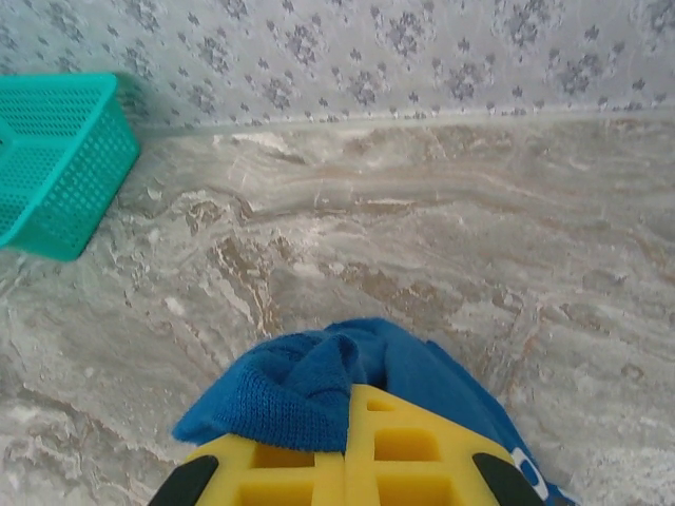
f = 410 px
- quick check: the spot at pixel 12,230 or the spot at pixel 266,456 closer to cam?
- The spot at pixel 266,456.
- Which sits in front relative to the camera, the spot at pixel 324,394 or the spot at pixel 331,187?
- The spot at pixel 324,394.
- Please report the distance between the lens and the spot at pixel 633,401. Measure in millimeters.
- 307 mm.
- Along the viewing direction, how far away is the spot at pixel 220,294, in millimeters?
- 447 mm.
- Is the spot at pixel 214,120 less than 300 mm from the camera?
- Nope.
- What's the 3D distance the spot at pixel 324,394 to the spot at pixel 331,187, in millimeters?
- 412 mm.
